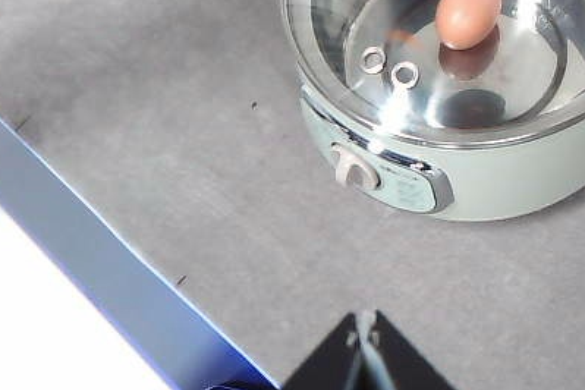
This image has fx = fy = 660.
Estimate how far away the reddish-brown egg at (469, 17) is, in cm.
46.1
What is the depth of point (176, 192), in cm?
53.4
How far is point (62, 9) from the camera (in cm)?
62.3
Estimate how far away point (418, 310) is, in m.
0.472
